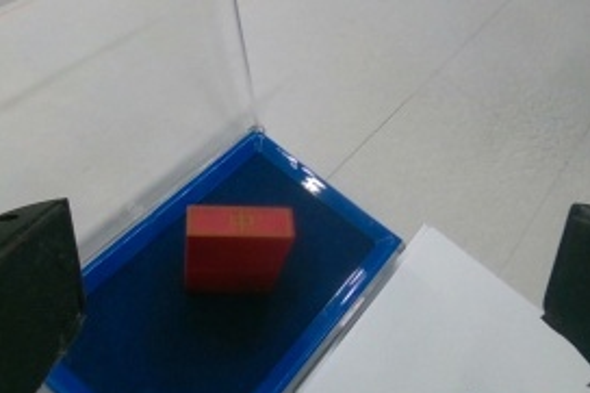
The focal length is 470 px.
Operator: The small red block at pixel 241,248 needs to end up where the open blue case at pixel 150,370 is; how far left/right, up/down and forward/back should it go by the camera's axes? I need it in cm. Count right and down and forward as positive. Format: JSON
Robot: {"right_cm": -3.2, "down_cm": 4.1, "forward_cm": 1.0}
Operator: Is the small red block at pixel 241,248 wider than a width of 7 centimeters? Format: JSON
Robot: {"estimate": false}
